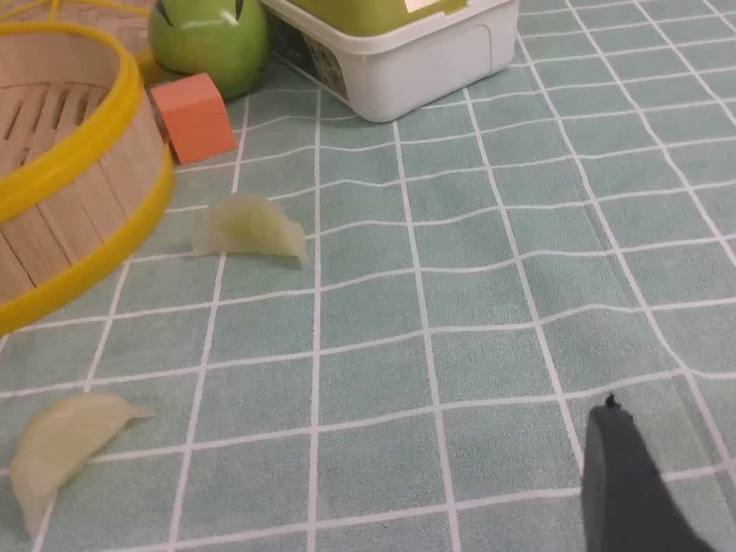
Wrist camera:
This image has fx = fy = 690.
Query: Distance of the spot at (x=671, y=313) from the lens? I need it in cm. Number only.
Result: 28.3
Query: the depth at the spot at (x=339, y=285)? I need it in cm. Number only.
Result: 32.6
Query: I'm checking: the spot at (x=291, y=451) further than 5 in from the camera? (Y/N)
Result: Y.
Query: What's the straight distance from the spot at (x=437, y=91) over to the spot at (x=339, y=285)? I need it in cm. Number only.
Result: 16.6
